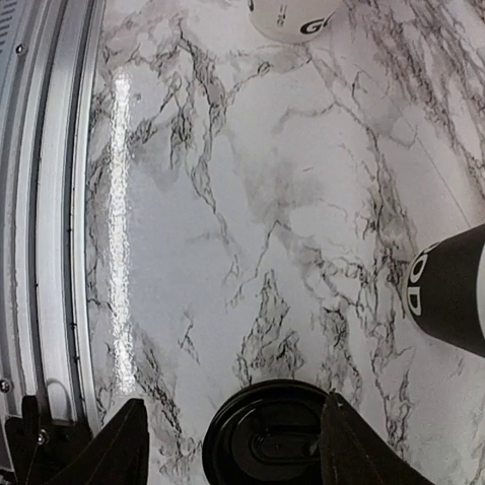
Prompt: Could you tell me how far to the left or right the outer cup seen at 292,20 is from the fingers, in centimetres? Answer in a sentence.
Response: Centering the tool tip on the outer cup seen at 292,20 calls for a sideways translation of 4.3 centimetres right.

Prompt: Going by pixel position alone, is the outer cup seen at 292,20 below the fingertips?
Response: No.

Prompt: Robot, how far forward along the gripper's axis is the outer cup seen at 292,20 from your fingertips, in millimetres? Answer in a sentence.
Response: Projected onto the approach axis, the distance from the fingertips to the outer cup seen at 292,20 comes to 194 millimetres.

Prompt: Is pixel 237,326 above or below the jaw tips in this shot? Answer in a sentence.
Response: In the shot, pixel 237,326 is above the jaw tips.

